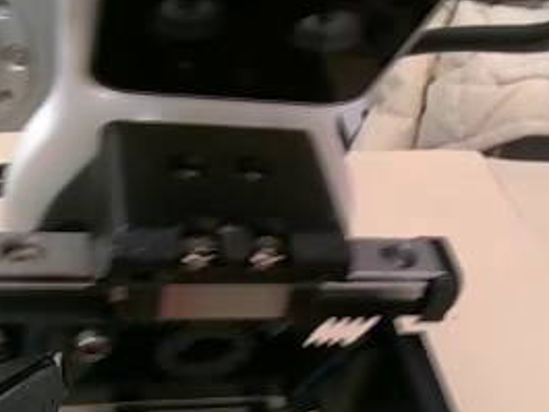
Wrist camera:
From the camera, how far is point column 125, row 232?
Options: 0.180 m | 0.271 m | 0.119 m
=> 0.119 m
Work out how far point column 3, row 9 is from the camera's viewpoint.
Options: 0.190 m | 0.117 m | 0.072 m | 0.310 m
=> 0.190 m
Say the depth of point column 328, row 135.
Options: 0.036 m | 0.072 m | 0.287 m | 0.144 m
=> 0.144 m
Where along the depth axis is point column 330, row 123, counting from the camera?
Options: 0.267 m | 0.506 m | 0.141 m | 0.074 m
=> 0.141 m
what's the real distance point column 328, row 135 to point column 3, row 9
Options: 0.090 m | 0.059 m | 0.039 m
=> 0.090 m
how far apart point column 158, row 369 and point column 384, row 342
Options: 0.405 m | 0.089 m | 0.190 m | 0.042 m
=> 0.042 m
